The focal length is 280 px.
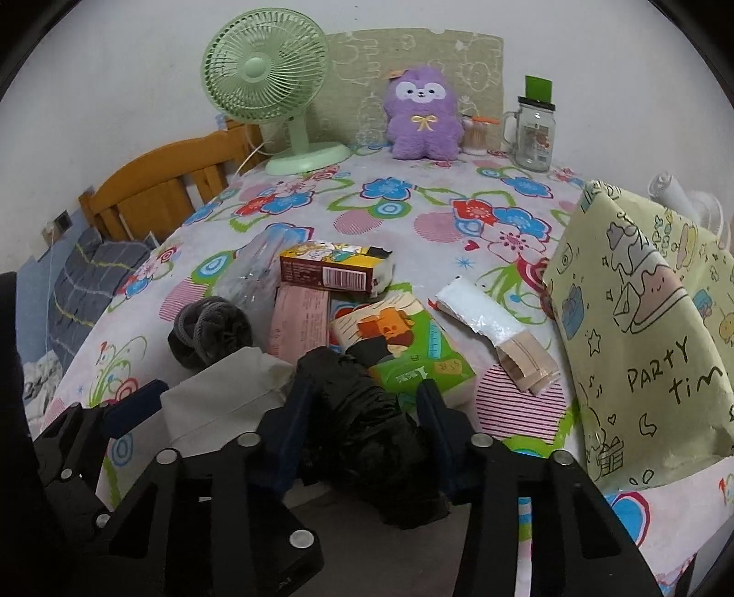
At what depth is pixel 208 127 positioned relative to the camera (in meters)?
0.535

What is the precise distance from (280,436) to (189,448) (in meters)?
0.076

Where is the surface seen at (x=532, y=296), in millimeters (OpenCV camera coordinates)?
(130, -14, 193)

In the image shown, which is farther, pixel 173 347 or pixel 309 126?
pixel 309 126

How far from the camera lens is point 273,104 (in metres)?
0.336

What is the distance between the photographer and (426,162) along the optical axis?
432mm

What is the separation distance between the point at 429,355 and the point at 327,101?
0.618 metres

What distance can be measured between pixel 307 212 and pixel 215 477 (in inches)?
12.28

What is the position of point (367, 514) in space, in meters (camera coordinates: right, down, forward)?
(0.001, 0.093, 0.108)

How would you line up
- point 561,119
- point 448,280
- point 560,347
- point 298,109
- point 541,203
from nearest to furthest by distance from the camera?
point 560,347 → point 448,280 → point 541,203 → point 298,109 → point 561,119

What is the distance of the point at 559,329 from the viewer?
0.168 metres

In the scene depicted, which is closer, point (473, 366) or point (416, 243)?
point (473, 366)

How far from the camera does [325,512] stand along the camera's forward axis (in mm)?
110

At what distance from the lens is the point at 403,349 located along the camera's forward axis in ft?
0.465

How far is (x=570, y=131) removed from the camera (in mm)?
417

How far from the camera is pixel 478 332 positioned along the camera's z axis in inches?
6.28

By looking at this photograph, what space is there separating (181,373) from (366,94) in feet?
2.009

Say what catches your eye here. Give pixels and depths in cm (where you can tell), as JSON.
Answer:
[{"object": "brown box", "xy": [335, 271], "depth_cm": 18.2}, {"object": "green fan", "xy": [266, 78]}, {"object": "yellow-green gift bag", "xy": [642, 331]}, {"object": "pink pack", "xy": [301, 322], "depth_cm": 18.3}, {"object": "purple plush toy", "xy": [422, 115], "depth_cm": 39.5}, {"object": "green tissue pack", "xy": [404, 349], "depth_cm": 14.1}]
